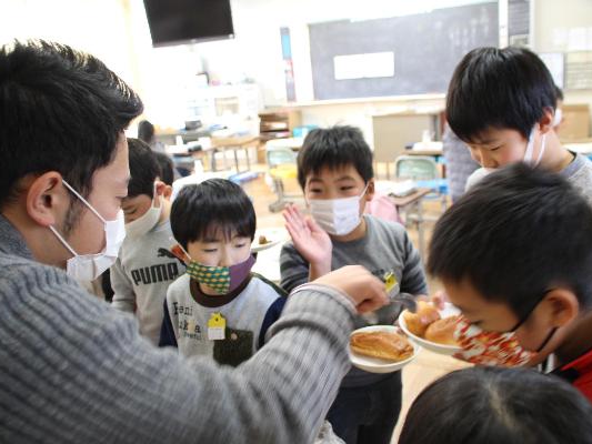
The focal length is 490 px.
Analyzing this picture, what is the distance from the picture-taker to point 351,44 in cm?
815

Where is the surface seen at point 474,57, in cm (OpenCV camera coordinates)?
(56, -52, 153)

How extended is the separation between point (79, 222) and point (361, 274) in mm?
549

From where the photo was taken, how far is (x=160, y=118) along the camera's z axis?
9237 mm

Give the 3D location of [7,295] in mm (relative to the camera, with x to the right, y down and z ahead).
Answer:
(-349, 89, 599)

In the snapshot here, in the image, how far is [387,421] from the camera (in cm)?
170

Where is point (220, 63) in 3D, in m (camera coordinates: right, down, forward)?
(-1.45, -3.04, 9.42)

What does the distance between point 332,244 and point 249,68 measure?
8111 mm

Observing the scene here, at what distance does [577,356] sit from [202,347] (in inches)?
42.0

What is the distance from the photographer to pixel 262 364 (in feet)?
2.43

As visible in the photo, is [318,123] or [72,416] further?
[318,123]

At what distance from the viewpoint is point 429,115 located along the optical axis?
6478 mm

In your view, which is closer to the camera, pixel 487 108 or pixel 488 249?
pixel 488 249

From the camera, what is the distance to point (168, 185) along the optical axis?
2.24 m

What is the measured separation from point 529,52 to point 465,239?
0.92 metres

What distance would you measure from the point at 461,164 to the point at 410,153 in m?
2.14

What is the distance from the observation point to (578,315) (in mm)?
908

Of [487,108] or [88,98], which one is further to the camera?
[487,108]

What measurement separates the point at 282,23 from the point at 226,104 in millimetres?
1777

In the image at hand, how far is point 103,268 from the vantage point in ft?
4.01

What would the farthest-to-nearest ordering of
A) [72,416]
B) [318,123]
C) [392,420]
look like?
[318,123]
[392,420]
[72,416]

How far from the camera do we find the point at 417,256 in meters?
1.75

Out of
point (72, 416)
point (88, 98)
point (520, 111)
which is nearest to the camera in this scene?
point (72, 416)
